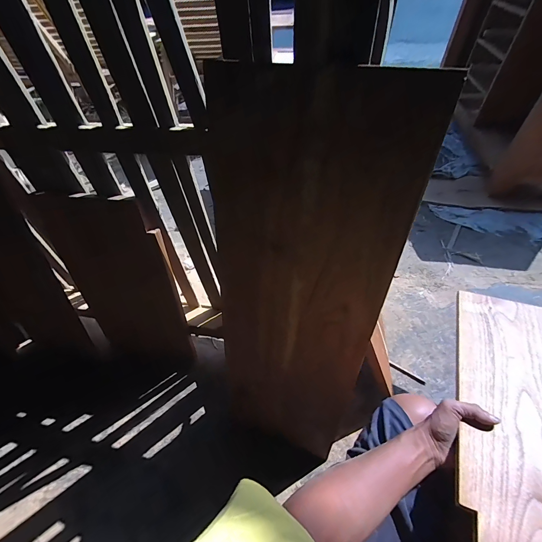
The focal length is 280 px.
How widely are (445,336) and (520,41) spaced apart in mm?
1402

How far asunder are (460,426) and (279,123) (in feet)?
1.65

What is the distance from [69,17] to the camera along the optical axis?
0.34 m

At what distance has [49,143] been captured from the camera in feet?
1.58

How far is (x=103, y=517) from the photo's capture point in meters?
0.58

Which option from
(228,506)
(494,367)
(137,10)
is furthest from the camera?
(494,367)

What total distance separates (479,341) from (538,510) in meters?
0.25

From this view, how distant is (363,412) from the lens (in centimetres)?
70.5

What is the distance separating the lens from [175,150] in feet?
1.44

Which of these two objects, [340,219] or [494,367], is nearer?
[340,219]

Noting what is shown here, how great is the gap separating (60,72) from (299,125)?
1.172 feet

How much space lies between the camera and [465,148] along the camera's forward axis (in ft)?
5.40

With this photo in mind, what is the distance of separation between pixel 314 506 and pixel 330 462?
12.77 inches

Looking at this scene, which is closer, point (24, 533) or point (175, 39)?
point (175, 39)

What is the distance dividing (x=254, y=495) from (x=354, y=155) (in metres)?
0.36

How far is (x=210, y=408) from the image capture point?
0.72m

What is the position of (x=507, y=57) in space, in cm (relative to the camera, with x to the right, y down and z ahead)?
(112.4, -101.5, 134.0)

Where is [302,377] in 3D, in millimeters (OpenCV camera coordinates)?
(56, 191, 509)

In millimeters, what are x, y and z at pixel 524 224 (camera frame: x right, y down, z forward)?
(1128, -205, 1253)

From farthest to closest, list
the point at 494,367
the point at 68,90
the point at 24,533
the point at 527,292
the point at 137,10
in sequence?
the point at 527,292 → the point at 24,533 → the point at 494,367 → the point at 68,90 → the point at 137,10

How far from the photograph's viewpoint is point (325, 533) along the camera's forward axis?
320 mm

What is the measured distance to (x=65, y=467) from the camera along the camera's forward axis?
64.4cm

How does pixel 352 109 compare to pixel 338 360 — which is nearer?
pixel 352 109
